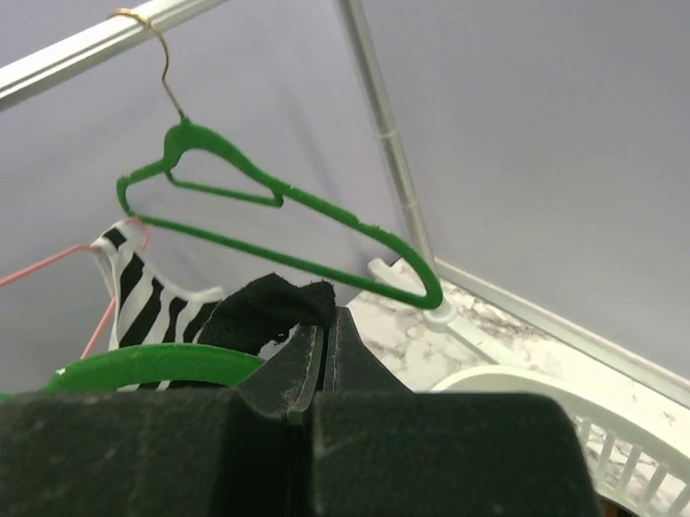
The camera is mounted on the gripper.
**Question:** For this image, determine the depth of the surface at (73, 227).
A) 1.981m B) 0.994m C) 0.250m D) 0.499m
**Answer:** D)

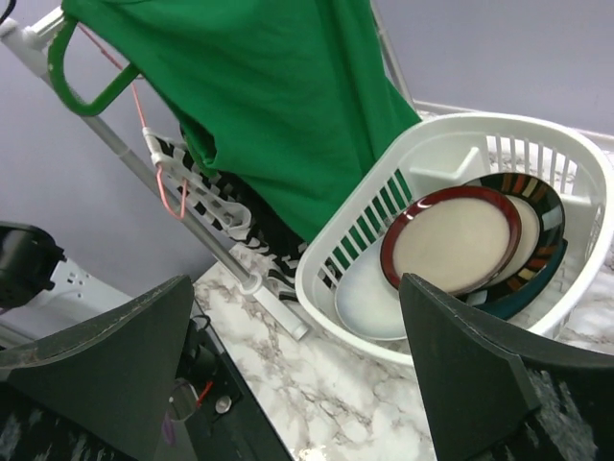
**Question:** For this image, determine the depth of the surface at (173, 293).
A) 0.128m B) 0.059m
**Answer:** A)

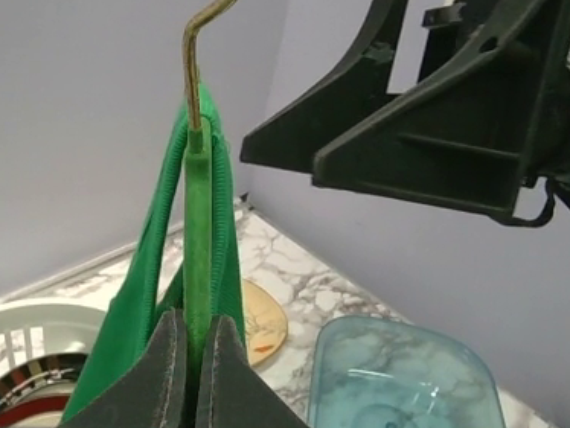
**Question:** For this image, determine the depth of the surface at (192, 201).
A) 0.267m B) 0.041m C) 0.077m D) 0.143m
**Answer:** D)

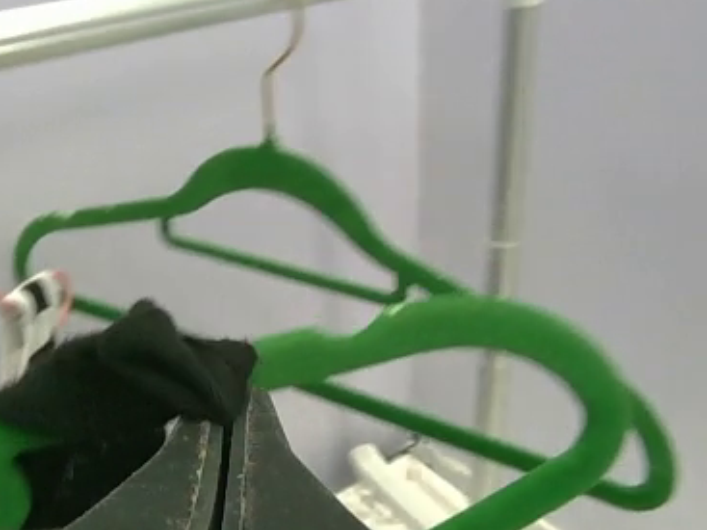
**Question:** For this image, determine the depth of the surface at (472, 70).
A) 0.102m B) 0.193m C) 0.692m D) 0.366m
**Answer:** C)

